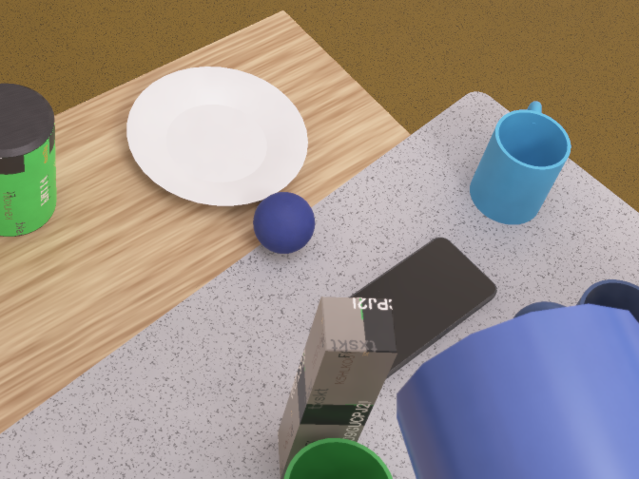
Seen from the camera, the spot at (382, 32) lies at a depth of 80.4 inches.
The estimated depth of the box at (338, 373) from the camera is 28.2 inches.
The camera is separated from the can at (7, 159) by 33.2 inches.
